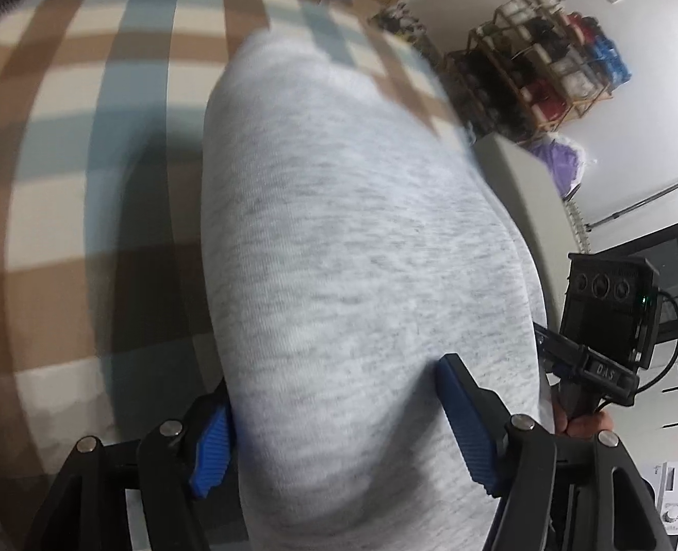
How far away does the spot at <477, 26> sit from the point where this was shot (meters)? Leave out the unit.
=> 1.08
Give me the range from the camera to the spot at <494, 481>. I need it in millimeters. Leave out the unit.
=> 58
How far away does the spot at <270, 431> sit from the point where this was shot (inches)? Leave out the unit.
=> 3
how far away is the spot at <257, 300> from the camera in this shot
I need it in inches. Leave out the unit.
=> 3
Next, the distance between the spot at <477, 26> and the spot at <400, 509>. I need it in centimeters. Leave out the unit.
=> 177
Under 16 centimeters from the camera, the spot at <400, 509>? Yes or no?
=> yes
